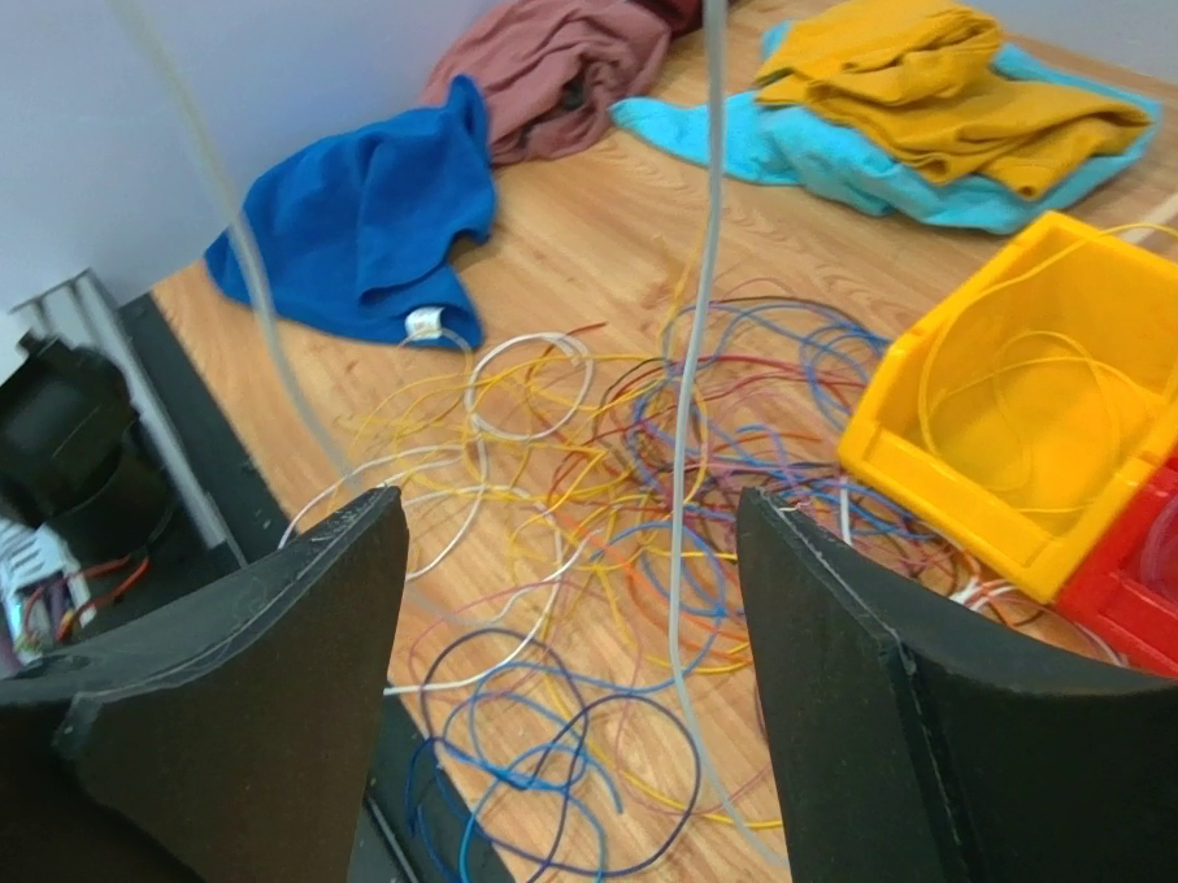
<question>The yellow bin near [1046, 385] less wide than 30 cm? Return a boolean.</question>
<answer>True</answer>
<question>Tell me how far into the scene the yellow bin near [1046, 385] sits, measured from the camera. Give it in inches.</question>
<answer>18.7</answer>
